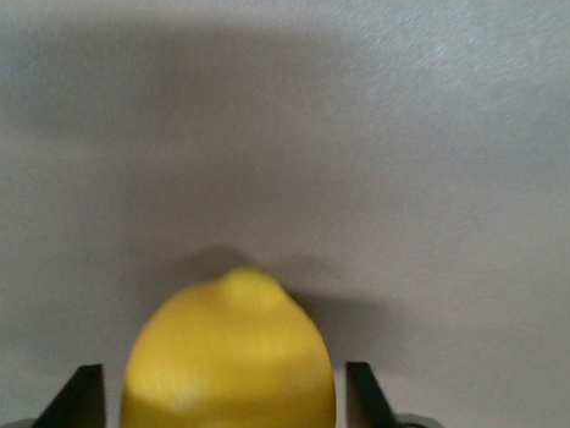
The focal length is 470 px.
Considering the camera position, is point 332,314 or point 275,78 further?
point 332,314

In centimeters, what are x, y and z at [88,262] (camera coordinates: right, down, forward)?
(-7.0, 1.7, 16.4)

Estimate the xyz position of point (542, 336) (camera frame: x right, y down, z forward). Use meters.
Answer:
(0.092, 0.044, 0.174)

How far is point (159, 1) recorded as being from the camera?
0.14 metres

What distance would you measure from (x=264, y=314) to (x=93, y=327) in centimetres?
7.5

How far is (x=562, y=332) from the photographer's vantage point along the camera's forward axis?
0.17 meters

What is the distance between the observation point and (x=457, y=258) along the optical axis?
16.4 cm

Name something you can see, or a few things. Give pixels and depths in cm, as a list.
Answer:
- lemon (230, 393): 12.2 cm

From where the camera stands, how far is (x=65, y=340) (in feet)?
0.57

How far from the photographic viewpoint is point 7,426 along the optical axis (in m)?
0.19

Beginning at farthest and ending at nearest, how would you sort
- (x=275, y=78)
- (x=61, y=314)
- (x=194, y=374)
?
(x=61, y=314) → (x=275, y=78) → (x=194, y=374)

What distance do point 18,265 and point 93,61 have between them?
0.08 meters

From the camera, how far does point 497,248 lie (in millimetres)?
163

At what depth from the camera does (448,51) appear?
0.14 m

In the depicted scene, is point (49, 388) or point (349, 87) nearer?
point (349, 87)

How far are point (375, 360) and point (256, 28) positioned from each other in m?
0.12

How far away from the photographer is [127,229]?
6.31 inches

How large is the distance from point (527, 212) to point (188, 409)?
12.2 centimetres
